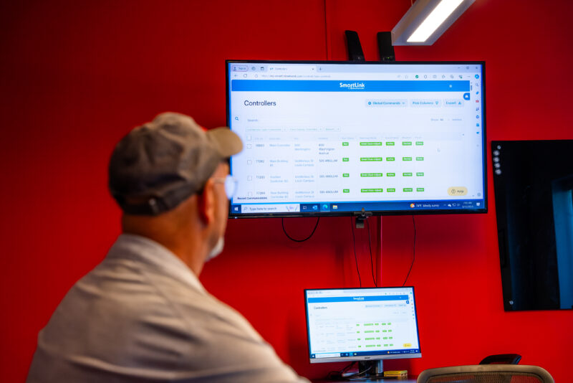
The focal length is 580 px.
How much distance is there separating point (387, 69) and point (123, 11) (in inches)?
54.8

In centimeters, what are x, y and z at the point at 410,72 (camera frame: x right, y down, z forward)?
(62, -60, 289)

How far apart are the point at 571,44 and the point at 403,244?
1.50 meters

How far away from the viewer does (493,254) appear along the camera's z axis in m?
3.11

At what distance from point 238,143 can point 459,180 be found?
6.08ft

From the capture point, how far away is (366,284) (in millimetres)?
3010

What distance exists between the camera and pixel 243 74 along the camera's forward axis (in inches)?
109

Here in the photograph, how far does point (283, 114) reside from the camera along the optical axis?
9.15 feet

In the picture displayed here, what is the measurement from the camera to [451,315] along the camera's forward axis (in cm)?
303

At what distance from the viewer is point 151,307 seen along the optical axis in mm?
970

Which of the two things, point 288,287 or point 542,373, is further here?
point 288,287

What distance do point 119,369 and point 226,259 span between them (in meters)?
1.98

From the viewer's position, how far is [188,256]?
1.18 m

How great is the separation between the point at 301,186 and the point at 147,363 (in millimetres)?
1876

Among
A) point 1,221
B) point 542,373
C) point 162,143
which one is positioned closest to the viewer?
point 162,143

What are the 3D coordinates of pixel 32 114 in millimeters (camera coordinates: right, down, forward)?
(-1264, -383, 2871)

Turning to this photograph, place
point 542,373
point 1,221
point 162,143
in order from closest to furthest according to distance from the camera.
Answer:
point 162,143, point 542,373, point 1,221

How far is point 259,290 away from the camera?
2928 mm

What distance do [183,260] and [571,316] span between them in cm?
261

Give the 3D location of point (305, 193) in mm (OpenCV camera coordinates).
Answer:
(91, 9, 2775)

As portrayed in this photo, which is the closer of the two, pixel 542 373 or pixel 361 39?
pixel 542 373

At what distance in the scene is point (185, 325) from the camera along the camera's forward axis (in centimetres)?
95
